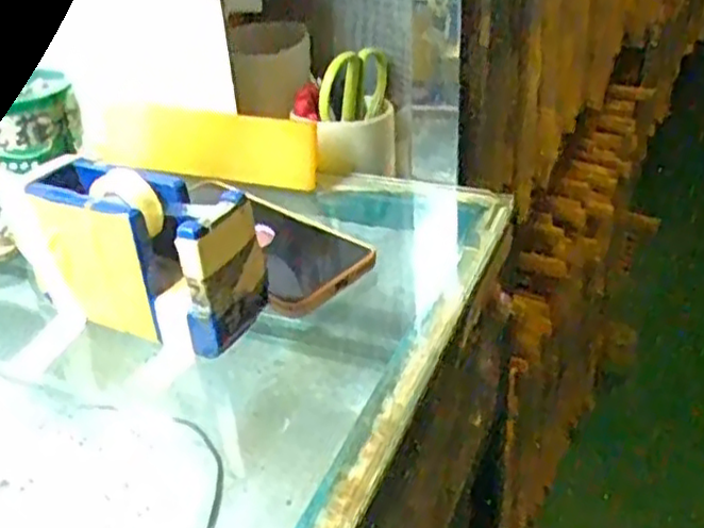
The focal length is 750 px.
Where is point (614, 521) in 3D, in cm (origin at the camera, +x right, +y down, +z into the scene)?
(38.5, 37.8, 110.1)

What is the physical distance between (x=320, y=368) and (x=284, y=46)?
0.940ft

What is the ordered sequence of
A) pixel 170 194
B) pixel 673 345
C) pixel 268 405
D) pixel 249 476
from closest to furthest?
pixel 170 194, pixel 249 476, pixel 268 405, pixel 673 345

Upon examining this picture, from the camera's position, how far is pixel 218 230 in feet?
1.21

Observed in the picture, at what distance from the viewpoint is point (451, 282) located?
59.3 centimetres

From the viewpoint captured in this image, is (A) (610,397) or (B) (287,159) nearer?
(B) (287,159)

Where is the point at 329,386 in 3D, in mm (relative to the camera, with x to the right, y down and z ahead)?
(-19, 104, 631)

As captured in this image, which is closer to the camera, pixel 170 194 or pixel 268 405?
pixel 170 194

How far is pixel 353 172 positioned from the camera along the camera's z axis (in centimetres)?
58.9

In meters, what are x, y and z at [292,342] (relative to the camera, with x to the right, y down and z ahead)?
(-0.053, 0.071, 0.676)

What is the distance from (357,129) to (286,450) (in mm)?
252

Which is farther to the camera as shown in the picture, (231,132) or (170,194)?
(231,132)

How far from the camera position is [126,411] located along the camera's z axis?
0.52m

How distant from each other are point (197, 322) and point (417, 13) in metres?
0.27

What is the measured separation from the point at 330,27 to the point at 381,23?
0.05m

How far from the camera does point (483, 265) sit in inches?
18.94

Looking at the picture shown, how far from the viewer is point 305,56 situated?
661 mm

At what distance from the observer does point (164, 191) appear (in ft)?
1.32

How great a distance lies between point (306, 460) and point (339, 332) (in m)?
0.15

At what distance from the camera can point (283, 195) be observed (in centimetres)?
57.7

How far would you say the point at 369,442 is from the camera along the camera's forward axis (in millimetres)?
348

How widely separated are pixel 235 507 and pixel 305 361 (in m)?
0.16

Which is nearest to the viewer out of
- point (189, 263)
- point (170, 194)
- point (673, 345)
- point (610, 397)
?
point (189, 263)
